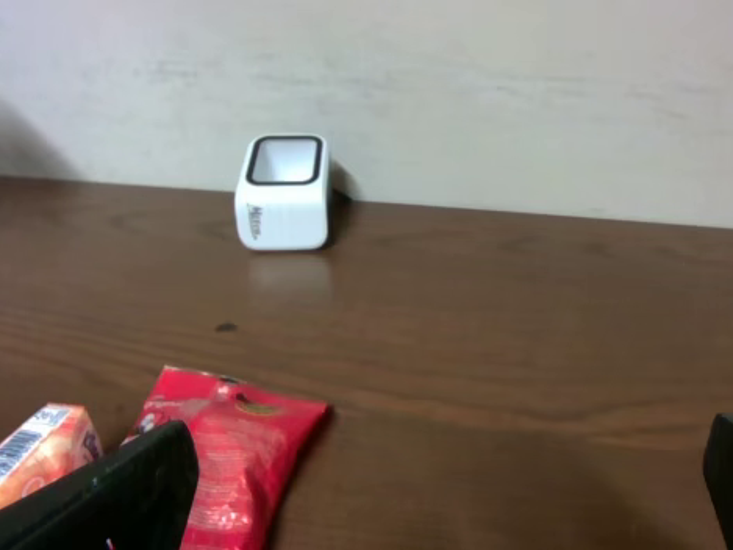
**Question:** A list sorted from nearest to farthest from the camera puts the white barcode scanner at (282, 192) before the red packet at (250, 424). Is that order wrong or correct?
**Answer:** wrong

**Question:** If the red packet at (250, 424) must end up exactly halfway across the photo, which way does it travel, left or right?
**Answer:** right

